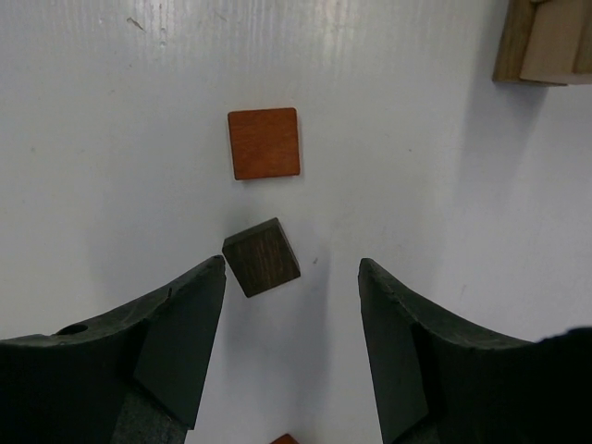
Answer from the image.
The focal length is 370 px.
How far must I translate sideways so my jaws align with the reddish-brown block at 264,134 in inches?
0.5 inches to the left.
Should you shift left or right to be lined up with the dark brown wooden cube at 260,256?
[1] left
[2] right
1
